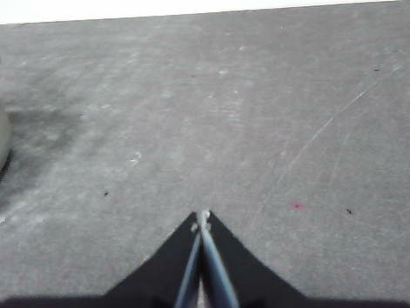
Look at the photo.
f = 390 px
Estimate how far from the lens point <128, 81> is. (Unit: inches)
The estimated depth of point <128, 81> from the camera is 20.7 in.
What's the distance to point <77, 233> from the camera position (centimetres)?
Point <77, 233> sits 30.1 cm from the camera.
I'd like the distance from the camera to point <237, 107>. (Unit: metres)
Seen from the camera, point <237, 107> lies at a depth of 0.436 m.
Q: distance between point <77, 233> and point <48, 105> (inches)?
In the real scene, point <77, 233> and point <48, 105> are separated by 9.6 in, point to point.
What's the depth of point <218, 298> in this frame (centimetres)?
In this image, the depth of point <218, 298> is roughly 9.6 cm.
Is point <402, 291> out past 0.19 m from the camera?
yes
